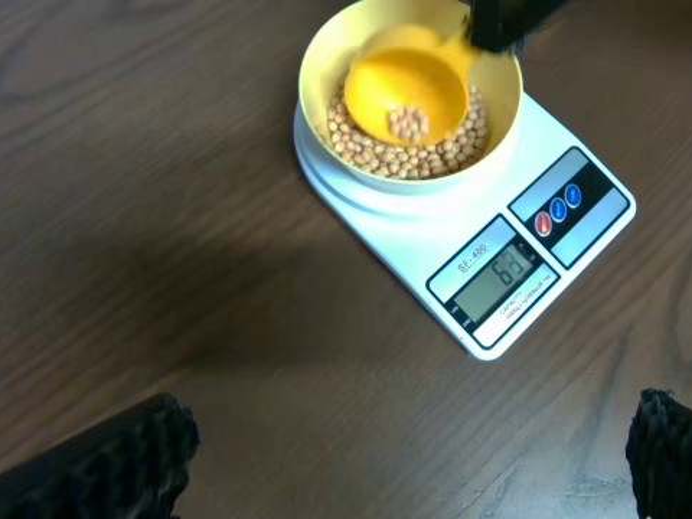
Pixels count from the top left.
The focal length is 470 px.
Input: Quick check: the glossy yellow scoop at <410, 67> or the bowl at <340, 51>, which is closer to the claw?
Output: glossy yellow scoop
Input: How far do the arm's fingertips sit from the display at <509, 267>, in cm? Just the number.
Output: 20.3
